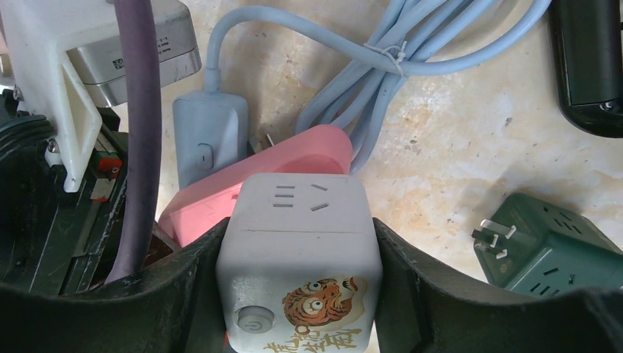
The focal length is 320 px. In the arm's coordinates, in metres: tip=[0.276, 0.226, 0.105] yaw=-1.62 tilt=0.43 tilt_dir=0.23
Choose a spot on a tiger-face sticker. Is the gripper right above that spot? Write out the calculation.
Tiger-face sticker: at (323, 305)
Where the gripper would land: (303, 222)
Error right in the picture ≈ 0.013 m
Error up in the picture ≈ -0.003 m
Picture right, in the arm's axes = (cos(yaw), sin(yaw)) = (cos(-1.62), sin(-1.62)) = (-0.049, -0.999)
Picture up, in the arm's axes = (-sin(yaw), cos(yaw)) = (0.999, -0.049)
Move = error right × picture right + error up × picture up = 0.013 × (-0.049, -0.999) + (-0.003) × (0.999, -0.049) = (-0.004, -0.013) m
Goal = tip + move = (0.276, 0.226) + (-0.004, -0.013) = (0.272, 0.213) m
Length of the move = √((-0.004)² + (-0.013)²) = 0.014 m
Lined up (within 0.02 m)? 0.014 < 0.02, so yes
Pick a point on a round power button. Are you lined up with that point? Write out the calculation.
Round power button: at (256, 318)
Where the gripper would land: (303, 222)
Error right in the picture ≈ -0.010 m
Error up in the picture ≈ -0.009 m
Picture right, in the arm's axes = (cos(yaw), sin(yaw)) = (cos(-1.62), sin(-1.62)) = (-0.049, -0.999)
Picture up, in the arm's axes = (-sin(yaw), cos(yaw)) = (0.999, -0.049)
Move = error right × picture right + error up × picture up = -0.010 × (-0.049, -0.999) + (-0.009) × (0.999, -0.049) = (-0.009, 0.010) m
Goal = tip + move = (0.276, 0.226) + (-0.009, 0.010) = (0.267, 0.236) m
Length of the move = √((-0.009)² + 0.010²) = 0.013 m
Lined up (within 0.02 m)? 0.013 < 0.02, so yes
